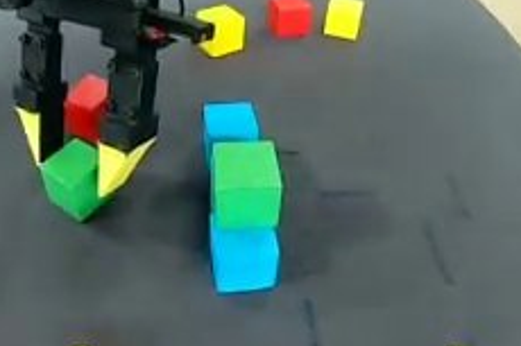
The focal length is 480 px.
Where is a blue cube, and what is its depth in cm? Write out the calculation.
Position in the image: (248, 256)
Endpoints: (211, 255), (277, 250)
Apparent size = sqrt((277 - 211)**2 + (255 - 250)**2) = 66 px
Physical size ~ 3.1 cm
Depth = focal length * physical size / apparent size = 480 * 3.1 / 66 = 22.5 cm
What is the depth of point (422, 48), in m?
0.437
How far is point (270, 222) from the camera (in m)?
0.221
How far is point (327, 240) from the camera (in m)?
0.270
